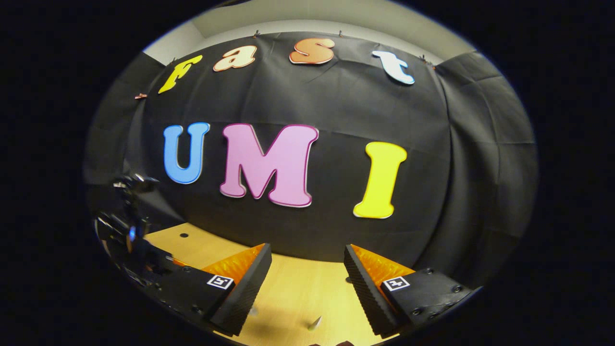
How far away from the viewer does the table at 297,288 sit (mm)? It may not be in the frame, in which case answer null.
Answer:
408
